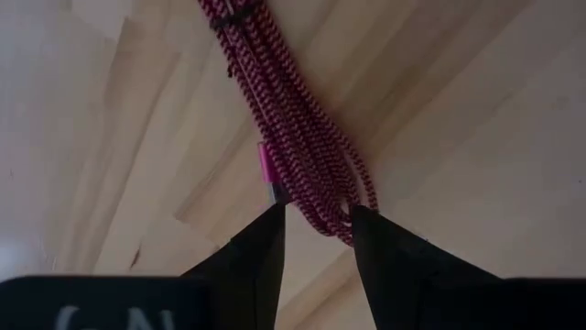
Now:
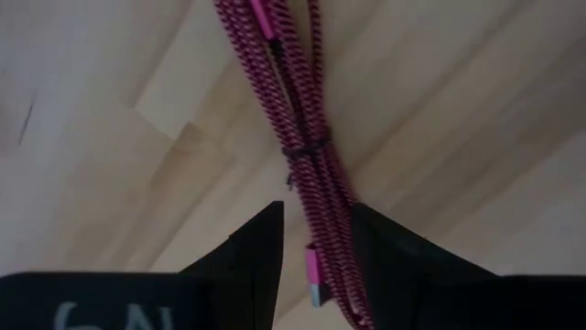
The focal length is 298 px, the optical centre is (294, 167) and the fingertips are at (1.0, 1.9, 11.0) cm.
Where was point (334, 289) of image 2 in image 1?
[295, 196]
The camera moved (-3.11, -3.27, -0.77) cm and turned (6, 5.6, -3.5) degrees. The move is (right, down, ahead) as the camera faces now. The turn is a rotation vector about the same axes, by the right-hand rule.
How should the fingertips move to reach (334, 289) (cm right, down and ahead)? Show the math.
In image 1: (295, 196)
Lens distortion: small
With the camera's turn undone = (295, 196) rotated by (-6, -5.6, 3.5) degrees = (263, 227)
Parallax in x = 263 - 334 = -71 px
Pixels from centre = 263 - 294 = -31 px
Depth = (focal length × move right - pixels from centre × move ahead) / parallax = (298 × (-3.11) - (-31) × (-0.77)) / (-71) = (-926.78 - 23.87) / (-71) = -950.65 / (-71) = 13.4 cm
Right of the camera = (x - centre x) × depth / focal length = (334 - 294) × 13.4 / 298 = 1.8 cm
Down from the camera = (y - centre y) × depth / focal length = (289 - 167) × 13.4 / 298 = 5.5 cm
From the fingertips = (right, down, depth) - fingertips = (1.8, 5.5, 13.4) - (1.0, 1.9, 11.0) = (0.8, 3.6, 2.4) cm
Would the fingertips close on that exact spot? no
